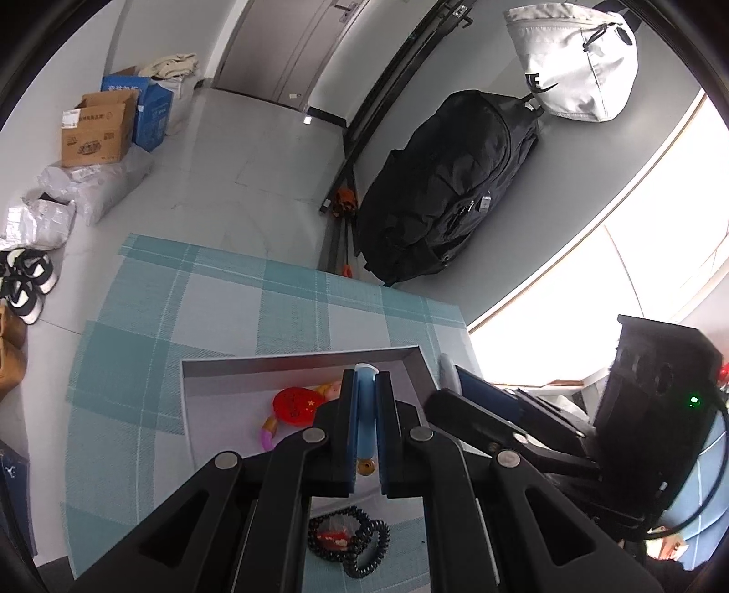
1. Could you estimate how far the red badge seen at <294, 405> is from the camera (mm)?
Approximately 193mm
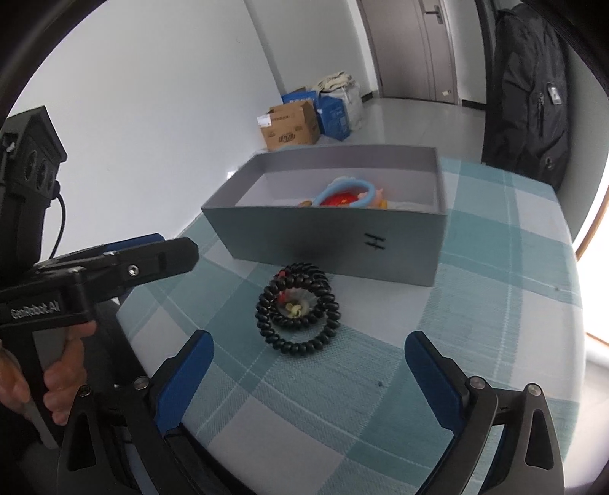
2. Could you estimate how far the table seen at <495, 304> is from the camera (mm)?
Approximately 121mm
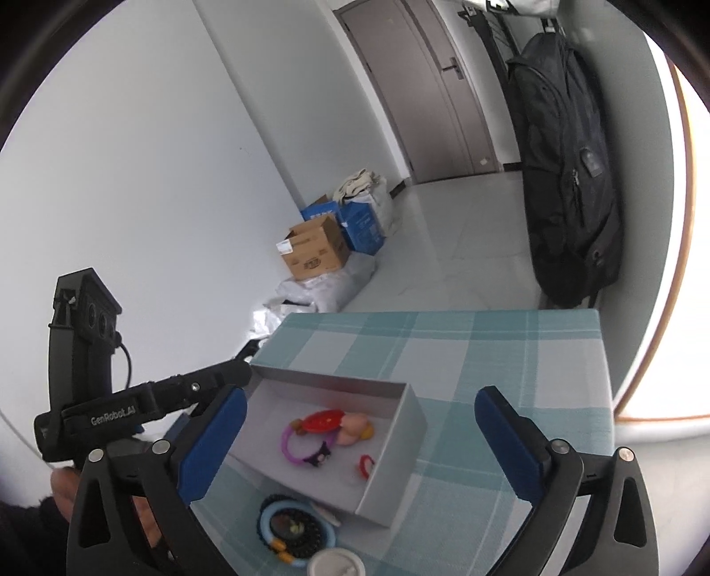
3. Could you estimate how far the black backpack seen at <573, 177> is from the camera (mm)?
Approximately 243mm
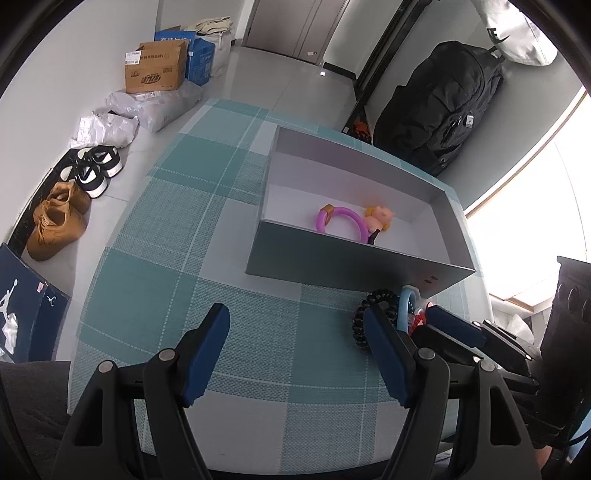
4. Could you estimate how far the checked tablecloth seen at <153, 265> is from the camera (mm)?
Approximately 136mm
